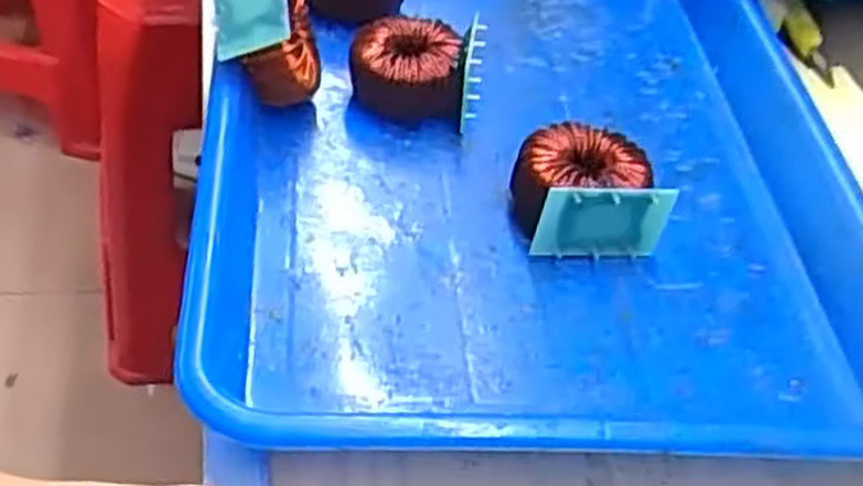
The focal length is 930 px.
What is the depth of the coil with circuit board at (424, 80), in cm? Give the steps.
Edge pixels: (349, 62), (481, 62)
Physical size: about 5.7 cm
Size in pixels = 481 - 349 = 132 px
Distance = focal length * physical size / size in pixels = 930 * 5.7 / 132 = 40.2 cm
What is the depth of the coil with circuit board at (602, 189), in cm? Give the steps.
Edge pixels: (509, 193), (675, 193)
Physical size: about 6.4 cm
Size in pixels = 675 - 509 = 166 px
Distance = focal length * physical size / size in pixels = 930 * 6.4 / 166 = 35.9 cm
